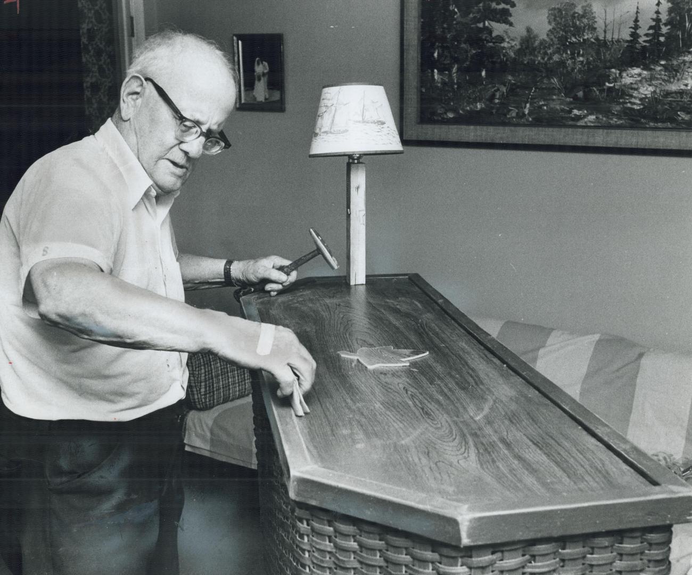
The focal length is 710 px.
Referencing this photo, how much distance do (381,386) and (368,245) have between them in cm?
195

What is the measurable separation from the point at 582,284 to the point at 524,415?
1715mm

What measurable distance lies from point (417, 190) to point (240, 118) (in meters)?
1.16

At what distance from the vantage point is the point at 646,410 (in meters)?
2.62

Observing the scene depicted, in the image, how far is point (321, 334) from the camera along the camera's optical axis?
2074mm

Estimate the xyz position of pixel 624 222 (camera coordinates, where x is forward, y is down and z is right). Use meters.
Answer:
(2.92, -0.27, 1.14)

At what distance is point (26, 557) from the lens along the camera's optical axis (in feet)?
6.17

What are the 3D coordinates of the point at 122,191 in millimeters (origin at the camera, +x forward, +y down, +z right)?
(1714, -232, -540)

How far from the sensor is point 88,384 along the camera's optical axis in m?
1.75

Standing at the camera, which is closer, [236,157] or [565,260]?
[565,260]

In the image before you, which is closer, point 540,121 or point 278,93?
point 540,121

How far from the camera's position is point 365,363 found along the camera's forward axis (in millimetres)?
1793

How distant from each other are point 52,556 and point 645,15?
8.88 ft

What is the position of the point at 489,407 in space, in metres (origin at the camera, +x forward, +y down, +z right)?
(1.53, 0.26, 0.31)

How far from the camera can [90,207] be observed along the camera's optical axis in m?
1.43

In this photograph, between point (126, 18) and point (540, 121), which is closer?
point (540, 121)

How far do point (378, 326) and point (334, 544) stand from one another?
0.95m

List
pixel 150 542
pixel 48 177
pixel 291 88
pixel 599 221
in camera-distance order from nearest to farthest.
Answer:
pixel 48 177
pixel 150 542
pixel 599 221
pixel 291 88

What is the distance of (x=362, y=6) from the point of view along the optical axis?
3.39m

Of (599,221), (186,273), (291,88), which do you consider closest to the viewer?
(186,273)

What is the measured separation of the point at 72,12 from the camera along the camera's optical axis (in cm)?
389

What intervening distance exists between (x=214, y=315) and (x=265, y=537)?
1027 millimetres

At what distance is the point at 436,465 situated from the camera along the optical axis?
1258 millimetres
